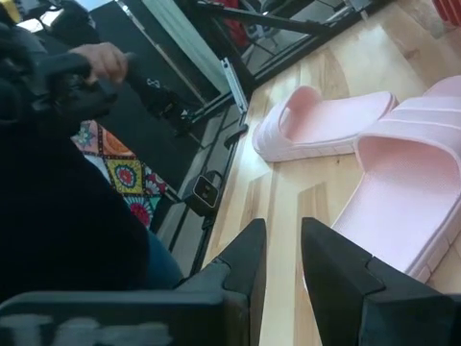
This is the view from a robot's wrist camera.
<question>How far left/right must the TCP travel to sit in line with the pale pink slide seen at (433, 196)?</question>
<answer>right 0.122 m</answer>
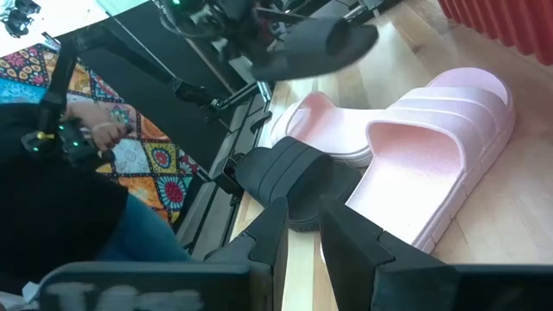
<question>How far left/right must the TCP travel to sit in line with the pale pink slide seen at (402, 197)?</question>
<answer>right 0.096 m</answer>
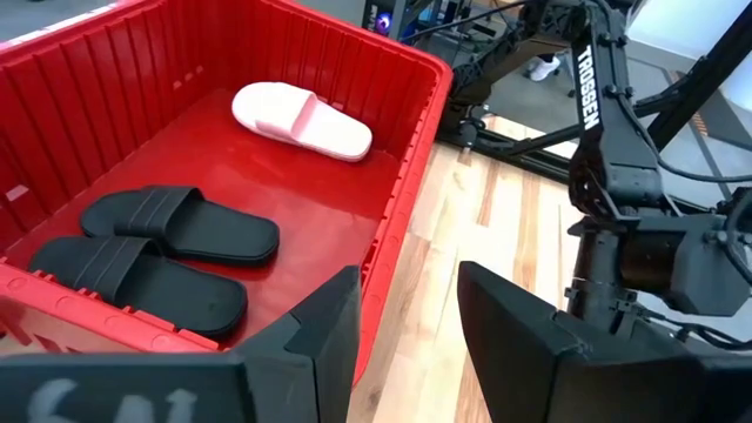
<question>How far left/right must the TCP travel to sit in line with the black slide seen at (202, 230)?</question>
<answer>left 0.239 m</answer>
